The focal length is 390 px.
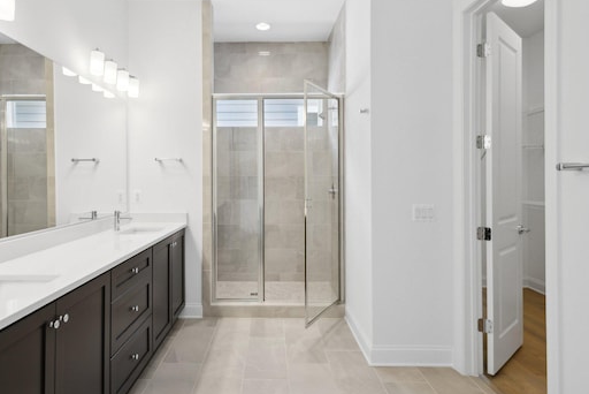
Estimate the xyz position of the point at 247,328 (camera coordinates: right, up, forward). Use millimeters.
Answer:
(-406, -1126, 3362)

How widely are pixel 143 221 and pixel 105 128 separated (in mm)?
930

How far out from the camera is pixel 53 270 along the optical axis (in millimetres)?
1748

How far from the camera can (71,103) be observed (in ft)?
8.42

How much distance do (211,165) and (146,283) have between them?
1.40 metres

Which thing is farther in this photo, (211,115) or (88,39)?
(211,115)

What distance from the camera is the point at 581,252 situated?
1.62 meters

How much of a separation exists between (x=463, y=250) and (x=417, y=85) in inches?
44.1

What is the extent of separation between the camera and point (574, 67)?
63.5 inches

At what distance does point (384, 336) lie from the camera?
275cm

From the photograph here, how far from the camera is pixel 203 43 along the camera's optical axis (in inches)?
139

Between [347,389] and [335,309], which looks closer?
[347,389]

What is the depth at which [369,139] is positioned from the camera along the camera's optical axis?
2.72 metres

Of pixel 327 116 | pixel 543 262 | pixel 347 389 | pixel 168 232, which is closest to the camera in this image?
pixel 347 389

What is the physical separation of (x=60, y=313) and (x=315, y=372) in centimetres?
170

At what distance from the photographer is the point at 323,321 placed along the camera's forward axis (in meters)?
3.59

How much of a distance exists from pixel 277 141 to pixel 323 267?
50.2 inches

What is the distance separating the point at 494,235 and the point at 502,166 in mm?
453

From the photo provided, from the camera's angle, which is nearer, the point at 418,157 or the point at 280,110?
the point at 418,157

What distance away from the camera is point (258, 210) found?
3777 mm

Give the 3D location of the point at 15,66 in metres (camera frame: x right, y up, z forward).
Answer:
(-1.51, 0.71, 1.98)

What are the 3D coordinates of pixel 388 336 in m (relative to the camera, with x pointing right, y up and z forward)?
(0.63, -0.95, 2.75)

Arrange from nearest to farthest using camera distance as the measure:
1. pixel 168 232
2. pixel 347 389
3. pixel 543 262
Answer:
1. pixel 347 389
2. pixel 168 232
3. pixel 543 262
